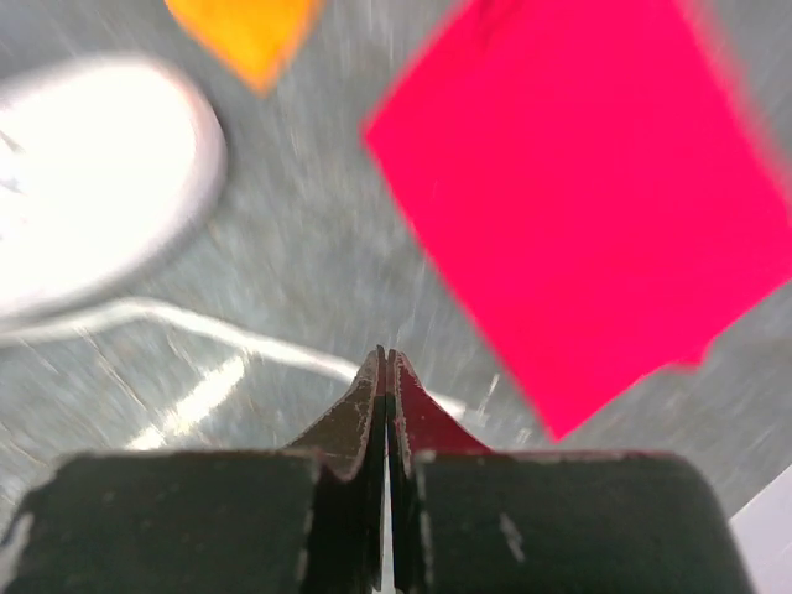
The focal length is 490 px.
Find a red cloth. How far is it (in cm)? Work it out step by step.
Position in the image: (573, 167)
Edges: (436, 265), (726, 101)
Size in pixels = sqrt((726 - 436)^2 + (265 - 101)^2) = 333 px
Actual size ≈ 23.2 cm
Distance = focal length * actual size / size in pixels = 490 * 23.2 / 333 = 34.1 cm
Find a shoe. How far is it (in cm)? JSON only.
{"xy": [114, 145], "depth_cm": 22.9}
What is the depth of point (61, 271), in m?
0.245
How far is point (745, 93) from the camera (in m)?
0.351
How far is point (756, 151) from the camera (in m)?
0.340
